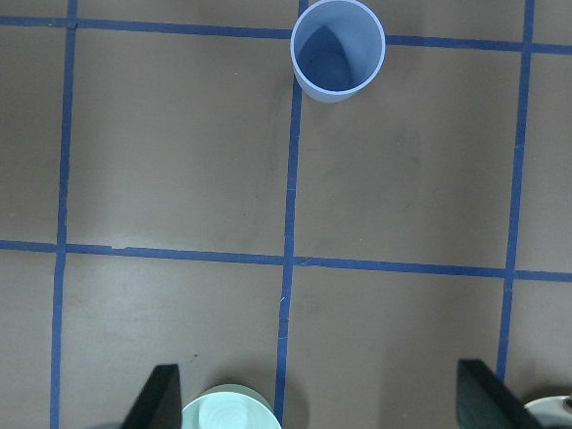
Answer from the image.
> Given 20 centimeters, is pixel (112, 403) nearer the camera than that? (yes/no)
no
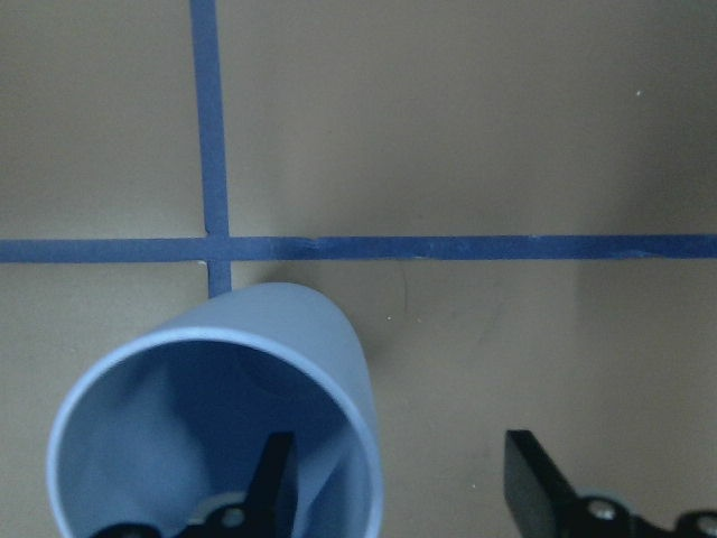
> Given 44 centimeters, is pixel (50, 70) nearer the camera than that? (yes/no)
yes
